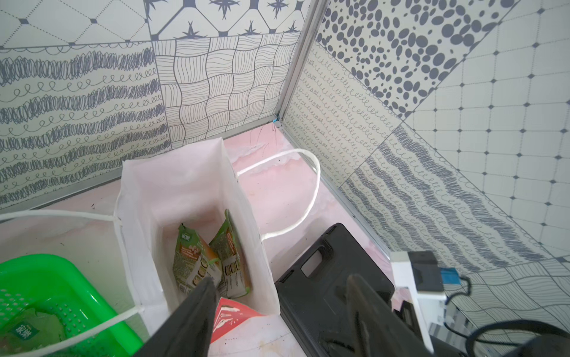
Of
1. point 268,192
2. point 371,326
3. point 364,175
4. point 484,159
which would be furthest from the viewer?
point 364,175

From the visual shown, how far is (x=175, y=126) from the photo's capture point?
50.4 centimetres

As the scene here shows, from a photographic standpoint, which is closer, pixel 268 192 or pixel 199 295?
pixel 199 295

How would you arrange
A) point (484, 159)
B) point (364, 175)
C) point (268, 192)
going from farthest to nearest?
point (364, 175)
point (268, 192)
point (484, 159)

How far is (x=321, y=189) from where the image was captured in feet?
2.040

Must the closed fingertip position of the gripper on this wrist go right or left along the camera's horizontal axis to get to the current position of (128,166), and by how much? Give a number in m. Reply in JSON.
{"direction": "left", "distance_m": 0.167}

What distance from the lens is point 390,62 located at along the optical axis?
44.3 centimetres

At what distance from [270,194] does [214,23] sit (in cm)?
38.2

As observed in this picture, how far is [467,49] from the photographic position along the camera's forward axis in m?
0.347

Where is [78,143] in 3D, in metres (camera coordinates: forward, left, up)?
(0.383, 0.391, 0.054)

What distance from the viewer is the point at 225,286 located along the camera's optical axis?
360 mm

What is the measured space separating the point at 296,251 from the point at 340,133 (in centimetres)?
35.1

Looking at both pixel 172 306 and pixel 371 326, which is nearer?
pixel 371 326

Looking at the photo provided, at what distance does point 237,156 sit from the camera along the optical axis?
1.945 ft

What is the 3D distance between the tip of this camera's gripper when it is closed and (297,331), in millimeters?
354

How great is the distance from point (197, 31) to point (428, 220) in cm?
66.1

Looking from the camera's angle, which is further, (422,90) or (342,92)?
(342,92)

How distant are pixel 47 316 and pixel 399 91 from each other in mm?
746

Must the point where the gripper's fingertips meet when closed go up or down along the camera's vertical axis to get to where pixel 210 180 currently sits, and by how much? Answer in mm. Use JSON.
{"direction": "up", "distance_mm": 40}

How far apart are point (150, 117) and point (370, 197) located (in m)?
0.622

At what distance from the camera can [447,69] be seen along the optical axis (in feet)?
1.234

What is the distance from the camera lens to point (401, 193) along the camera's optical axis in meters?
0.538

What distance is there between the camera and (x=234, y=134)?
641 mm

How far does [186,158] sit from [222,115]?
35.7 cm

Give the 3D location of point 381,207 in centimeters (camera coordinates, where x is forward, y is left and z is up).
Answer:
(60.3, -30.4, -9.5)

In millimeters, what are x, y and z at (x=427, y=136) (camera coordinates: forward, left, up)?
(441, -324, 77)

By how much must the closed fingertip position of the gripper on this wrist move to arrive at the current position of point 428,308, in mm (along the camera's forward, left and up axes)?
(129, -166, -91)
